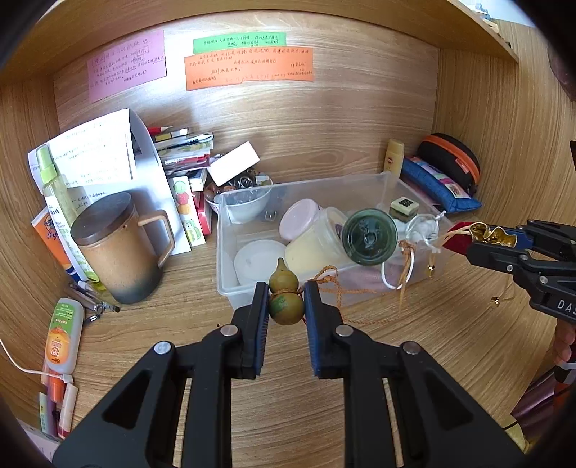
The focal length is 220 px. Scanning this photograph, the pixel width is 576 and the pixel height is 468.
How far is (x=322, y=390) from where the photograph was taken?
155 mm

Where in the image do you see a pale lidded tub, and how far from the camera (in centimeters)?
(313,237), 20.4 centimeters

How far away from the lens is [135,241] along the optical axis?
0.20 meters

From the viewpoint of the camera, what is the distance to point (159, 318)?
210mm

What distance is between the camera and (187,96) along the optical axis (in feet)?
0.89

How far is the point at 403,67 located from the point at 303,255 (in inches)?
17.22

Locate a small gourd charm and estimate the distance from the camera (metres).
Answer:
(284, 295), 0.112 metres

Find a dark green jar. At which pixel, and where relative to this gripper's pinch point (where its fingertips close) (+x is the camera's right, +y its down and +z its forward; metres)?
(368, 237), offset (0.056, -0.032, 0.017)

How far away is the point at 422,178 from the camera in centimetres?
36.1

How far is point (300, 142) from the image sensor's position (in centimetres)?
37.5

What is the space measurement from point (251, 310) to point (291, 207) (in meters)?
0.24

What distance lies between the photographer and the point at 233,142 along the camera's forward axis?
343 mm

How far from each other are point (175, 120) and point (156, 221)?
17.4cm

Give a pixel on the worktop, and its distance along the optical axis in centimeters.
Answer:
(251, 413), 13.8 centimeters

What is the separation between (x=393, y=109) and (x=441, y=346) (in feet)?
1.42

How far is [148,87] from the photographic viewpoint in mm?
237

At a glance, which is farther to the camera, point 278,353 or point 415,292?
point 415,292

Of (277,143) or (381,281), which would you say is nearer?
(381,281)

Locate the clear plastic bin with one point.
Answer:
(392, 179)

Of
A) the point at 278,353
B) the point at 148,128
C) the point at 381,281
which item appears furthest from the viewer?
the point at 148,128

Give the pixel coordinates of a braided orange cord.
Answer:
(339,297)

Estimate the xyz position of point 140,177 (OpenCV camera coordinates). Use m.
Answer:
(-0.172, -0.065, 0.211)

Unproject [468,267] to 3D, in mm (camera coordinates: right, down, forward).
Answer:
(275, 52, 252)
